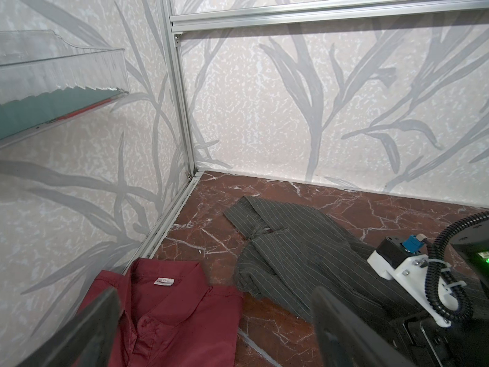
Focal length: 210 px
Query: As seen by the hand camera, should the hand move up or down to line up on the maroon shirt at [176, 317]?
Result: down
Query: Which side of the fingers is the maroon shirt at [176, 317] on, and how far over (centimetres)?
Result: 5.8 left
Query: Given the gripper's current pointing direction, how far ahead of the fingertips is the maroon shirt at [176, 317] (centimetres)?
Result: 14.1
